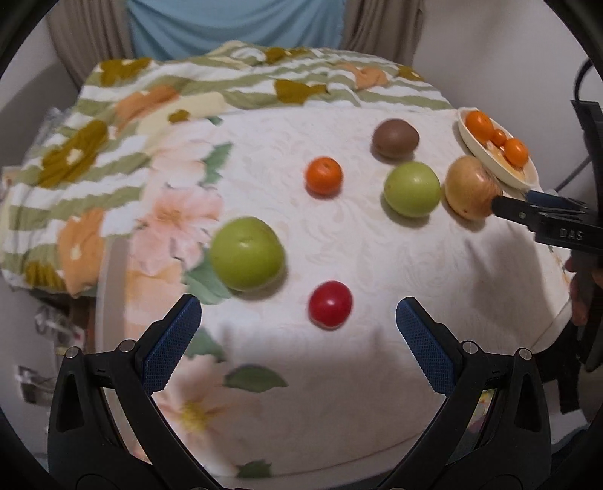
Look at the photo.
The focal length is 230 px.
Turn the image upside down: which of the green apple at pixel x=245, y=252 or the small orange fruit at pixel x=323, y=172 would now appear higher?
Options: the small orange fruit | the green apple
=> the green apple
Which of the small glossy red fruit at pixel x=329, y=305 or the small orange fruit at pixel x=323, y=172 has the larger y coordinate if y increases upward in the image?
Options: the small glossy red fruit | the small orange fruit
=> the small orange fruit
